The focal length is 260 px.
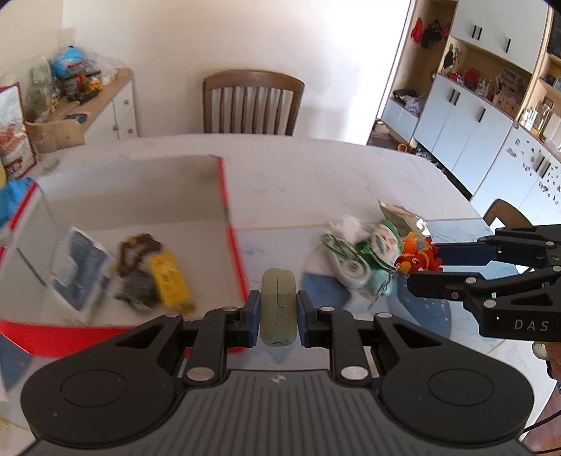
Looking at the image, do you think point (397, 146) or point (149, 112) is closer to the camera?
point (149, 112)

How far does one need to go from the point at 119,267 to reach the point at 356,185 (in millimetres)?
443

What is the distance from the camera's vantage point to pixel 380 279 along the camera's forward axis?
32.8 centimetres

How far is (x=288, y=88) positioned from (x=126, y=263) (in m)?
1.03

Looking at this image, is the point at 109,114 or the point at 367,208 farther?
the point at 109,114

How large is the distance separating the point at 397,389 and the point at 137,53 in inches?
49.76

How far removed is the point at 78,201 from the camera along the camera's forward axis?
0.29m

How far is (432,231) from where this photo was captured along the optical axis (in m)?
0.45

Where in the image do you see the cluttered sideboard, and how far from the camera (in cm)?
[81,105], 60.2 cm

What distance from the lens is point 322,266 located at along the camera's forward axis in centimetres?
35.7

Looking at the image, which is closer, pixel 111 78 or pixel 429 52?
pixel 111 78

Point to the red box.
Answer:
[231, 224]

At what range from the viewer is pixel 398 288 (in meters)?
0.35

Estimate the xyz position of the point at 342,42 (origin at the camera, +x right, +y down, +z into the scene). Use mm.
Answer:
(306, -907, 980)

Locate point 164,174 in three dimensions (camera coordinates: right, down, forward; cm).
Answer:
(-14.3, -7.5, 30.5)

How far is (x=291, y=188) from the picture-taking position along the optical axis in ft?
1.53

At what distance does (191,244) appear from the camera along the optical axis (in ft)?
1.13

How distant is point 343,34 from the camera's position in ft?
3.10

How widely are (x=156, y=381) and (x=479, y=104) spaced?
2555mm
